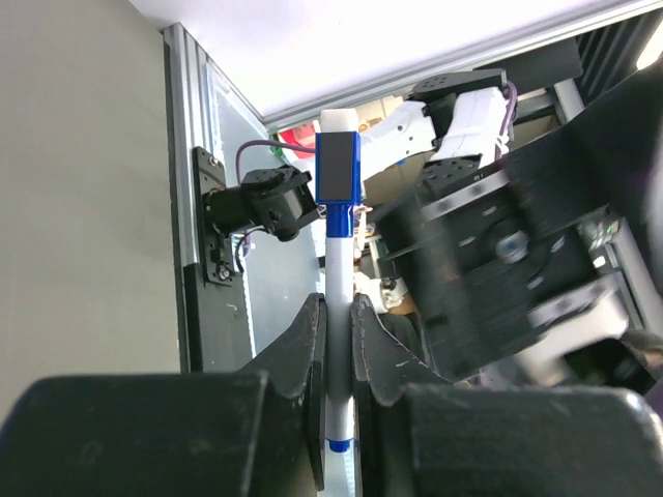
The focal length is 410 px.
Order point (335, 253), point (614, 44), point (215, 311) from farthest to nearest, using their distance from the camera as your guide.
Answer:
point (614, 44) > point (215, 311) > point (335, 253)

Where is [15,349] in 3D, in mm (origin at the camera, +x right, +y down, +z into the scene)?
(-223, 70, 277)

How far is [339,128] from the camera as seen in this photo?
0.408ft

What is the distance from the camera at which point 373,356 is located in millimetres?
87

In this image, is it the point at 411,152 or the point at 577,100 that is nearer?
the point at 411,152

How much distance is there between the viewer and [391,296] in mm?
1258

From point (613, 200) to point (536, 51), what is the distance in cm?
83.7

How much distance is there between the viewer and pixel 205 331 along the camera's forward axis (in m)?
0.493

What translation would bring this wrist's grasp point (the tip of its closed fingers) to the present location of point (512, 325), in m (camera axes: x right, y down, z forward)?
(0.097, 0.024, 0.076)

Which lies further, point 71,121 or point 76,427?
point 71,121

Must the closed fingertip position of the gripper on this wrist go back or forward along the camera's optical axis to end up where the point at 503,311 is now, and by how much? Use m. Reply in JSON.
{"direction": "forward", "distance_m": 0.077}

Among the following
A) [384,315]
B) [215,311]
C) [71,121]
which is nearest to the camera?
[71,121]

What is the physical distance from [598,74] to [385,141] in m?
3.850

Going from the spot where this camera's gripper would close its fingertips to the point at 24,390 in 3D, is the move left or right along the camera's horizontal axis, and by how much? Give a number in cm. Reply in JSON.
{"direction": "left", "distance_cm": 2.7}

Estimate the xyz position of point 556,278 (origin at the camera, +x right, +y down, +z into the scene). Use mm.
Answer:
(125, 16, 228)

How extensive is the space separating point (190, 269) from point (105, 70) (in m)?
0.241

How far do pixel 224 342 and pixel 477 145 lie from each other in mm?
384

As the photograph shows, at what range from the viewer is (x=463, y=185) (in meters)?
0.233

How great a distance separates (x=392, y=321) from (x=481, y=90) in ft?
2.731

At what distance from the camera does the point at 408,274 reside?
0.217 metres

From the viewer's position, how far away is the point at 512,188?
22.6 cm

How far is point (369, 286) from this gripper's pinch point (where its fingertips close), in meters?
1.102

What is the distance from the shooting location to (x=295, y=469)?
0.064 m

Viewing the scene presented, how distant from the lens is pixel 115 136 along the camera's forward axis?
0.430m

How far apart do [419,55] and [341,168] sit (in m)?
0.774

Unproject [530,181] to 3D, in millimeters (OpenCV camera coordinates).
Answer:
(107, -37, 222)

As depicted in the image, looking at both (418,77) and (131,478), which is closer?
(131,478)
